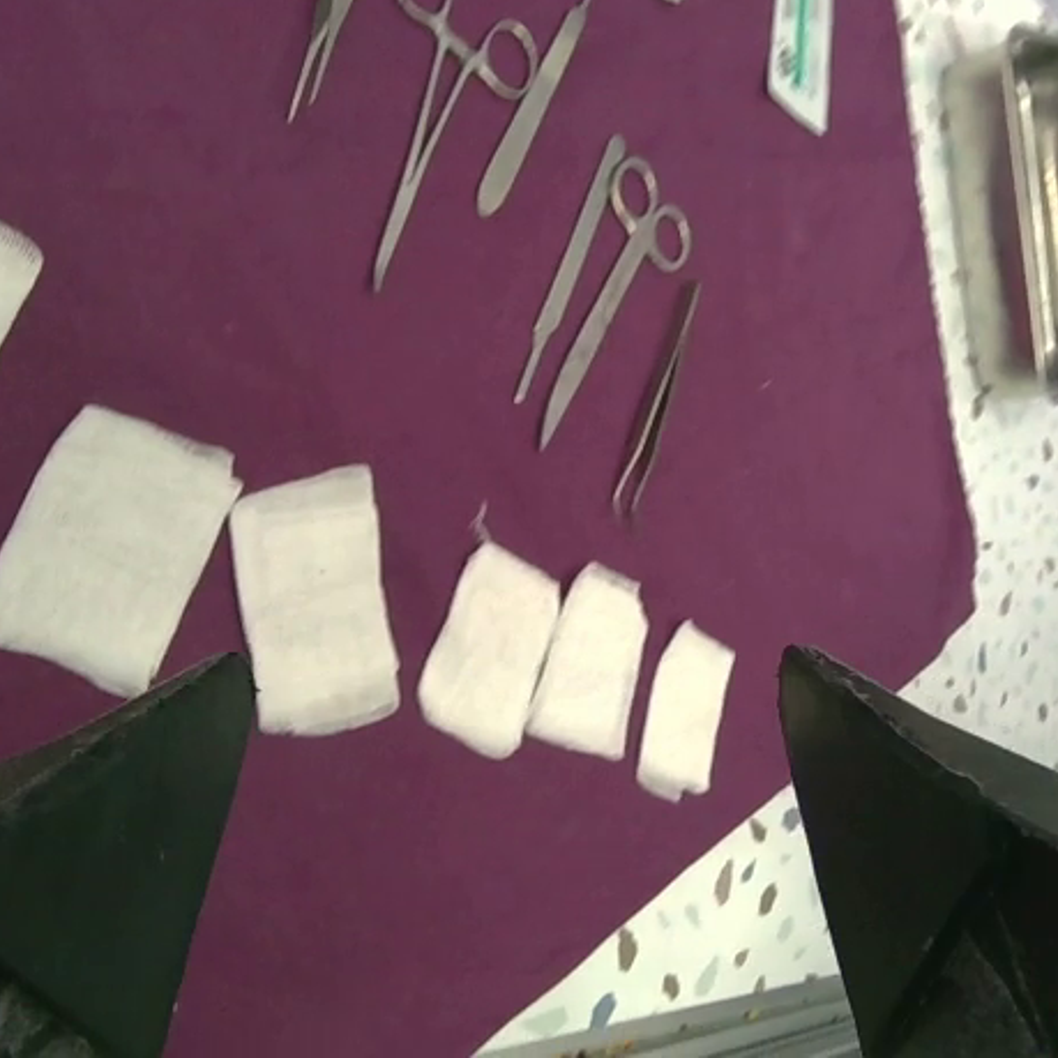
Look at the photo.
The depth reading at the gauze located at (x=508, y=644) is 33 cm.
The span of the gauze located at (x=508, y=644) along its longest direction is 7 cm.
